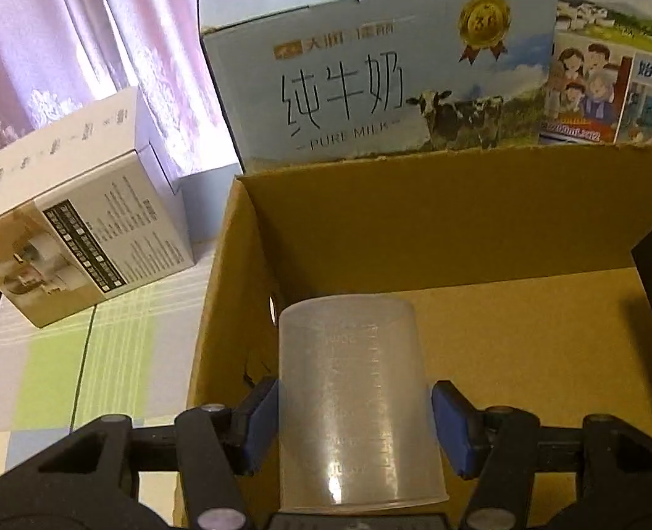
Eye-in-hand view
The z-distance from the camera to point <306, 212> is 28 centimetres.
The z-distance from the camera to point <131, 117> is 34 centimetres.
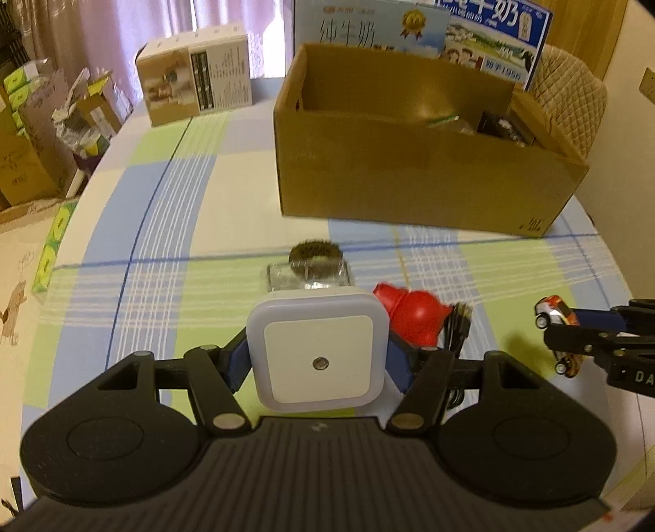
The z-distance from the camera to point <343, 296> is 12 centimetres.
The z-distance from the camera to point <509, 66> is 41 centimetres.
